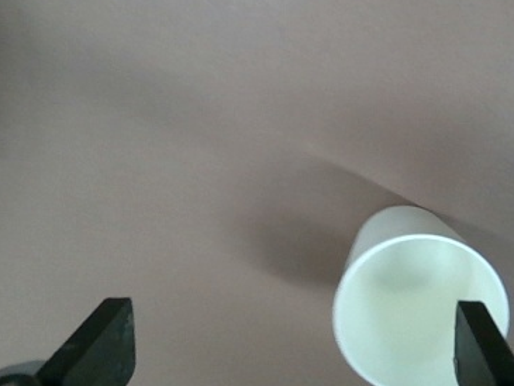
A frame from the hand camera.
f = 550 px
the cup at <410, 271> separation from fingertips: 16.3 centimetres
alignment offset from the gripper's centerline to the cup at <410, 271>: right by 5.7 centimetres / down by 3.6 centimetres
